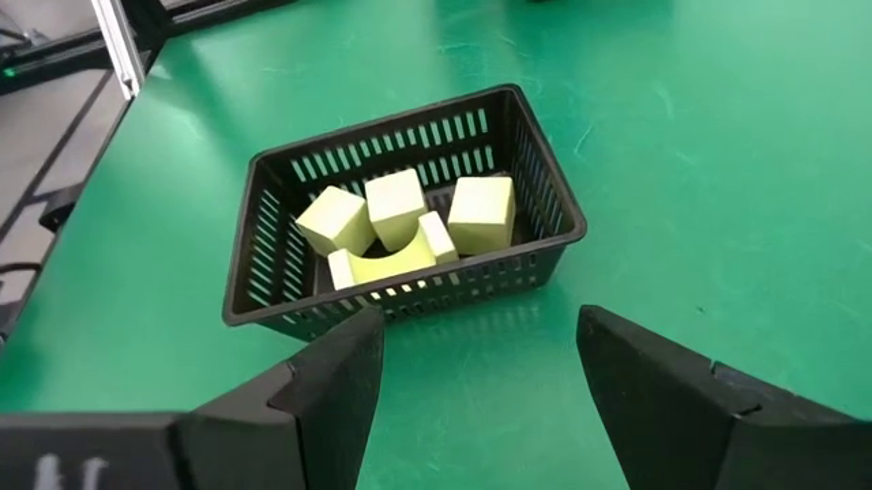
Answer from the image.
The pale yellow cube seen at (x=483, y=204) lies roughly 11.5 centimetres from the fingertips.
